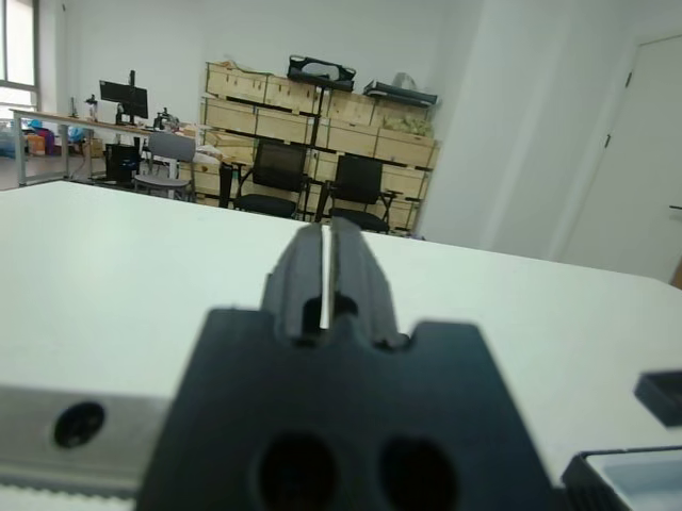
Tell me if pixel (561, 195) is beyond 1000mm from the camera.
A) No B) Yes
B
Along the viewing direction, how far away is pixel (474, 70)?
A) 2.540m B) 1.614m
A
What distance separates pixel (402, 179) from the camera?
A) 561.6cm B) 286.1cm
B
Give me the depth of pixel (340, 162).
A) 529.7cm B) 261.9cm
B
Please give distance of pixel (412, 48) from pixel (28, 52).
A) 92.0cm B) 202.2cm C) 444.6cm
C
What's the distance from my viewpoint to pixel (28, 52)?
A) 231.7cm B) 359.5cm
B
